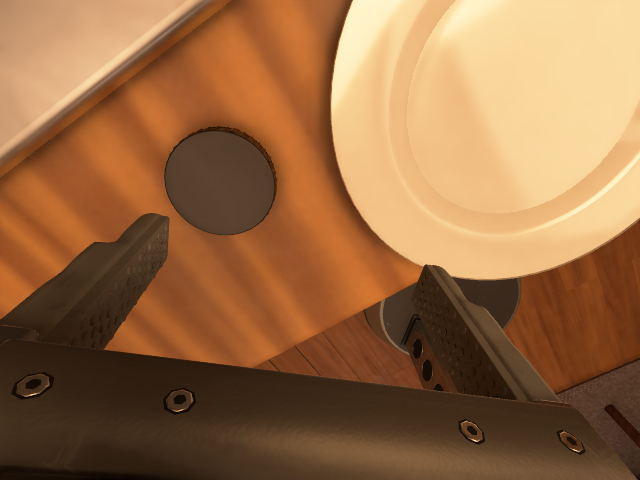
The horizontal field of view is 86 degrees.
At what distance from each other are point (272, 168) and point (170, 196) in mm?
70

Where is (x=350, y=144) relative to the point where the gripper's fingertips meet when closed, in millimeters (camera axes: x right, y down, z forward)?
(28, -70, 68)

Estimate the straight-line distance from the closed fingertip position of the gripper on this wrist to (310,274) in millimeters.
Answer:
129

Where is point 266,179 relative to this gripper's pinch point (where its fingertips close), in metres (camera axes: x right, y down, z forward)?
(-0.027, -0.049, 0.076)

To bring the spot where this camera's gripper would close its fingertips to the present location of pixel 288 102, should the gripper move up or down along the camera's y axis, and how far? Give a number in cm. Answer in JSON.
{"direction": "up", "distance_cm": 9.8}

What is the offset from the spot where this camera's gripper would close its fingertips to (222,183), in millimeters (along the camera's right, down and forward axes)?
(-56, -46, 75)

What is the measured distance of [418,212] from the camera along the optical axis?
0.246m

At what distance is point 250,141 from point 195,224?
7.0 centimetres

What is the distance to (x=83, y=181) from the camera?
9.30 inches

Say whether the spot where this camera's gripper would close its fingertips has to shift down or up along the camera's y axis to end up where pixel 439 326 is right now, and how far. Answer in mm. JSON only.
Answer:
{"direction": "down", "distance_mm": 25}

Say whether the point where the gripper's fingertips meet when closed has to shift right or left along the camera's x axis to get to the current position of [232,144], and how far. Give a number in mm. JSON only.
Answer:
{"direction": "left", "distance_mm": 46}

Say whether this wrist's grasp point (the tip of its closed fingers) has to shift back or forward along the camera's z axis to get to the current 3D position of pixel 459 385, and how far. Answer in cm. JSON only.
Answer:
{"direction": "back", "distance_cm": 3.6}

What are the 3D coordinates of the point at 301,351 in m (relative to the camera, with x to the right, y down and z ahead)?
(-0.082, 0.496, 1.535)

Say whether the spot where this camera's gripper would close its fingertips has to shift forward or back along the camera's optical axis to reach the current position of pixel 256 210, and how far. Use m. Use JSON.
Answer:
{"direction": "forward", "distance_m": 0.085}

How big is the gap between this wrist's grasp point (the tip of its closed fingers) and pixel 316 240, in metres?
0.115

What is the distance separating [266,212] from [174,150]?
6.9cm

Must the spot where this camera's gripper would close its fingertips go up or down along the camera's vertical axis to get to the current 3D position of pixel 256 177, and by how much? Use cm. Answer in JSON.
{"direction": "up", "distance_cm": 5.0}

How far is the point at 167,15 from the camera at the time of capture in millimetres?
177

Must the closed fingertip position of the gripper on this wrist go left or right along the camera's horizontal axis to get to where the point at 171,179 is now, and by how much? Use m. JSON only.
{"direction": "left", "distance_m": 0.088}

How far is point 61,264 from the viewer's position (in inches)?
10.33
